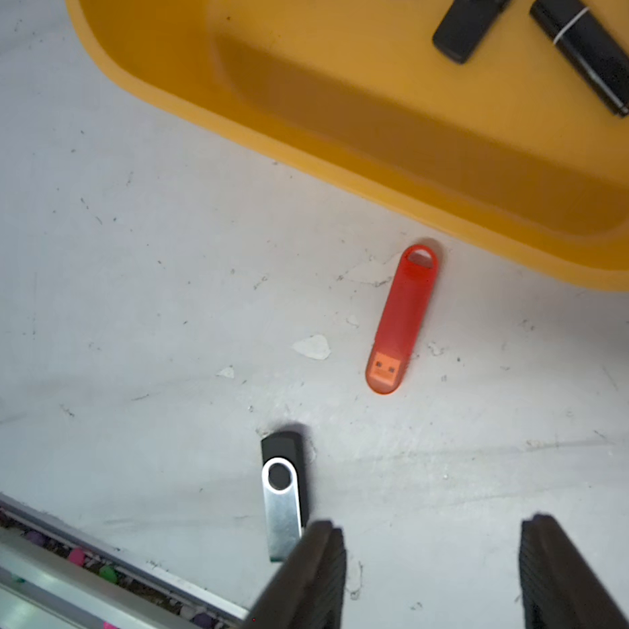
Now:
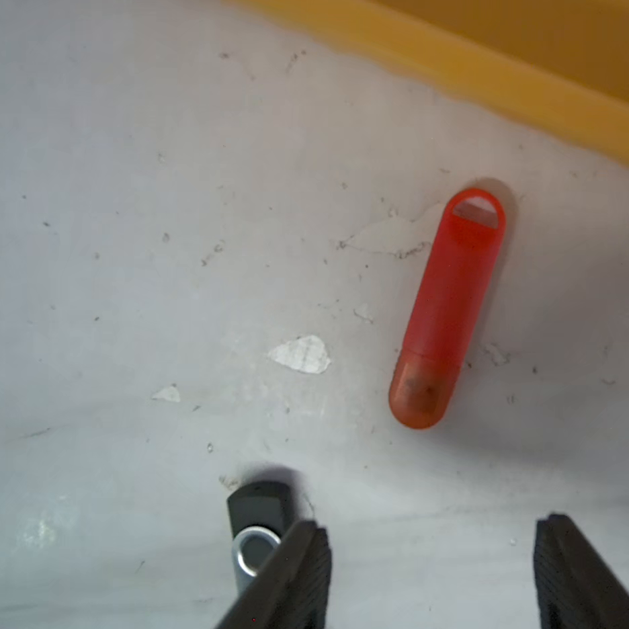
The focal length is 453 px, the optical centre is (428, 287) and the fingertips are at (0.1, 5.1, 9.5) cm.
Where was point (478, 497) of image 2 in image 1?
[423, 444]
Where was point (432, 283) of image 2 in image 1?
[393, 302]
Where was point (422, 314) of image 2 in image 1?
[386, 321]
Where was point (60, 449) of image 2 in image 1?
[155, 409]
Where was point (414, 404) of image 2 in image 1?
[381, 379]
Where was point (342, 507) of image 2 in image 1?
[334, 450]
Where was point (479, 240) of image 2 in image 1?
[423, 276]
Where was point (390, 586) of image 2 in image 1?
[364, 508]
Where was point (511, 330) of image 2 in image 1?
[443, 333]
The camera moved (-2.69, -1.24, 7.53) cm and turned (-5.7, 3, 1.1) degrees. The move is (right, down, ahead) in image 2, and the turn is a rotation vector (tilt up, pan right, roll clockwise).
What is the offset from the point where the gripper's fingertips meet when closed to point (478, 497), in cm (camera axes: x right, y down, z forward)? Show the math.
In image 1: (423, 444)
Lens distortion: small
With the camera's turn undone = (423, 444) rotated by (5.7, -3, -1.1) degrees = (402, 396)
Parallax in y = 396 − 497 = -101 px
Pixels from centre = 396 − 287 = 109 px
Depth = (focal length × move down − pixels from centre × move ahead) / parallax = (453 × (-1.24) − 109 × 7.53) / (-101) = (-561.72 − 820.77) / (-101) = -1382.49 / (-101) = 13.7 cm
Right of the camera ≈ 1.5 cm
Down from the camera ≈ 5.9 cm
From the fingertips = (right, down, depth) − fingertips = (1.5, 5.9, 13.7) − (0.1, 5.1, 9.5) = (1.4, 0.8, 4.2) cm
Between the fingers? no
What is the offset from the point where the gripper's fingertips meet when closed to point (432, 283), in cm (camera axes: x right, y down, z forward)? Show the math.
In image 1: (393, 302)
Lens distortion: small
With the camera's turn undone = (393, 302) rotated by (5.7, -3, -1.1) degrees = (369, 258)
Parallax in x = 369 − 432 = -63 px
Pixels from centre = 369 − 428 = -59 px
Depth = (focal length × move right − pixels from centre × move ahead) / parallax = (453 × (-2.69) − (-59) × 7.53) / (-63) = (-1218.57 − (-444.27)) / (-63) = -774.3 / (-63) = 12.3 cm
Right of the camera = (x − centre x) × depth / focal length = (432 − 428) × 12.3 / 453 = 0.1 cm
Down from the camera = (y − centre y) × depth / focal length = (283 − 287) × 12.3 / 453 = -0.1 cm
From the fingertips = (right, down, depth) − fingertips = (0.1, -0.1, 12.3) − (0.1, 5.1, 9.5) = (0.0, -5.2, 2.8) cm
Between the fingers? no
